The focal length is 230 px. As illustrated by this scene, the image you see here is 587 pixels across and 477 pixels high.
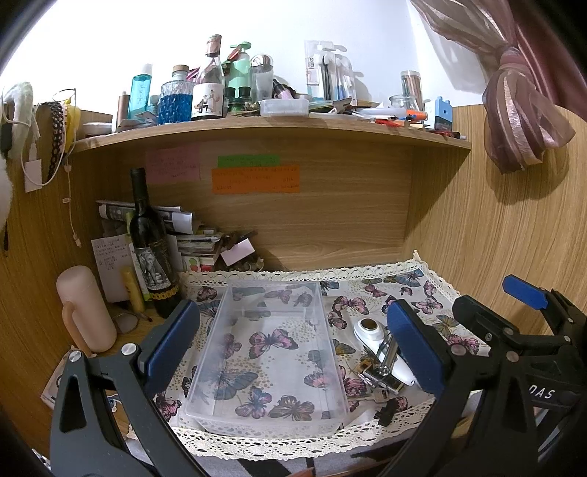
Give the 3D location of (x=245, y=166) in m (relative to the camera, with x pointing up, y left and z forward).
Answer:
(0.162, 0.110, 0.493)

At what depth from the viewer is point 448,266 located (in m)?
0.425

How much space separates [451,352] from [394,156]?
57.3 cm

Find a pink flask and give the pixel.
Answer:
(83, 308)

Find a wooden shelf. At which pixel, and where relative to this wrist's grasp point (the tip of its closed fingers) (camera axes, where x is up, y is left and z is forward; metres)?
(272, 128), offset (0.193, 0.031, 0.173)

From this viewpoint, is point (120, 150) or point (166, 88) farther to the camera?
point (120, 150)

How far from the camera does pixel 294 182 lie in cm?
52.3

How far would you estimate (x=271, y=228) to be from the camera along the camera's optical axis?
55.5 centimetres

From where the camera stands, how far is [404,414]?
196 millimetres

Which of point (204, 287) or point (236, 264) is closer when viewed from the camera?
point (204, 287)

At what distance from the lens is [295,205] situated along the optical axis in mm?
544

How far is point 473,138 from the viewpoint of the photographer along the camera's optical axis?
309 mm

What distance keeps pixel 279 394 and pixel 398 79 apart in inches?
29.82

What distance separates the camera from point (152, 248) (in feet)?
1.097

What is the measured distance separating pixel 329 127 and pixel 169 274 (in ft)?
1.206

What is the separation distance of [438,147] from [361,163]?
0.203 m

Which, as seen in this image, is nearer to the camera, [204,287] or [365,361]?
[365,361]

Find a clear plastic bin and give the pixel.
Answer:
(270, 352)

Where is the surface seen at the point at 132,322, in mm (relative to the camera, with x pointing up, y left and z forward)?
(-176, 332, 354)

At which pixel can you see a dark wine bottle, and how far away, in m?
[150,246], 0.333 m

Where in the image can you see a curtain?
[521, 125]

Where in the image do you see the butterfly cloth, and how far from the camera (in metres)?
(367,290), 0.482 metres

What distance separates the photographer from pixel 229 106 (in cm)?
30.9
